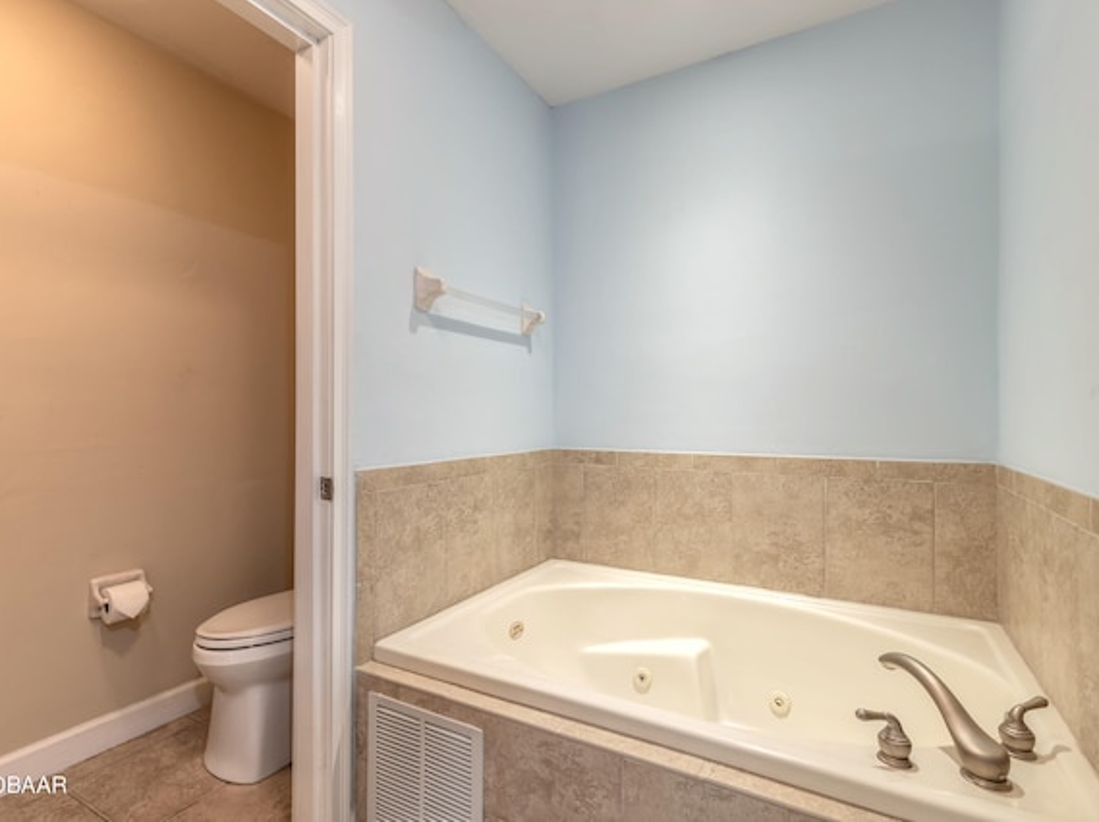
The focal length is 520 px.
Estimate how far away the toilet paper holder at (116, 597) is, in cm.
176.8
